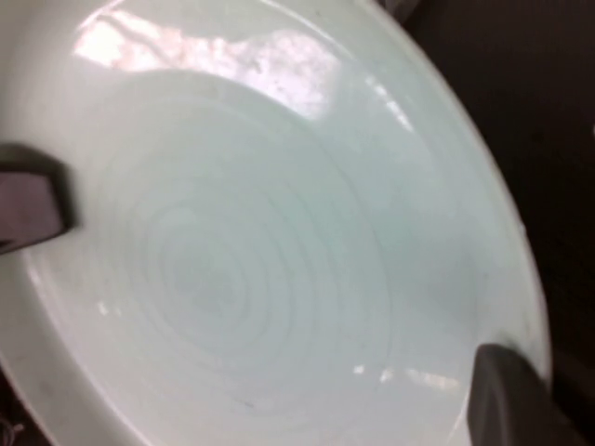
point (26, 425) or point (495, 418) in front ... Point (495, 418).
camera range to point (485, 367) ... 10.8 cm.
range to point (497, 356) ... 10.7 cm.
